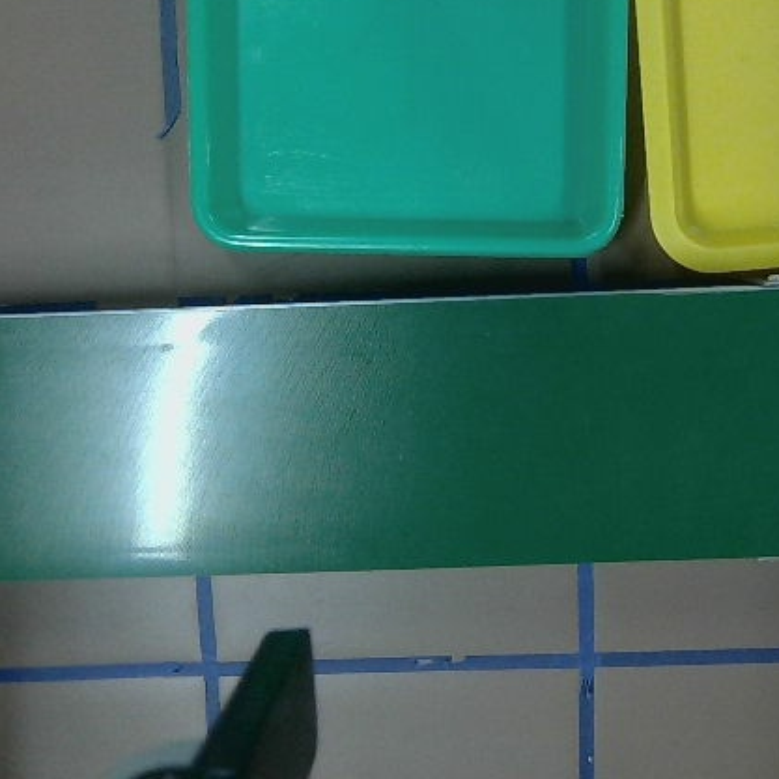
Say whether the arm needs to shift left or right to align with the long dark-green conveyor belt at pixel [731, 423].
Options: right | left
right
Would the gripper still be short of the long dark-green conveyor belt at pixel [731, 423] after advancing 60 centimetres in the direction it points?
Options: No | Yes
No
